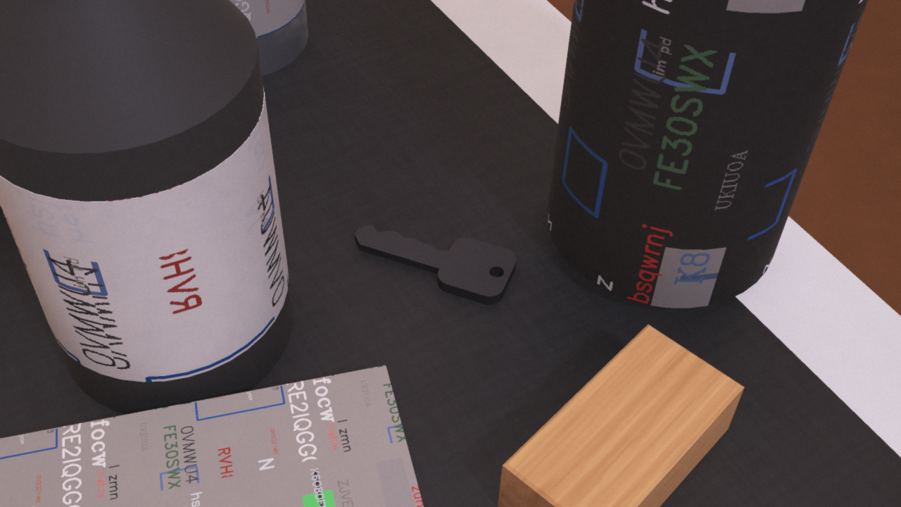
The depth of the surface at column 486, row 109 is 33.0 centimetres.
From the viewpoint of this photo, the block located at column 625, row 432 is 22.6 centimetres away.
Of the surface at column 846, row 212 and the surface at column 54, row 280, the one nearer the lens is the surface at column 54, row 280.
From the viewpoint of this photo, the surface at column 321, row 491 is 22.2 centimetres away.
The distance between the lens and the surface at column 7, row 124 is 18.7 centimetres.
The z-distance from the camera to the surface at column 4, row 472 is 22.3 centimetres.
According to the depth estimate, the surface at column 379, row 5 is 36.9 centimetres from the camera.
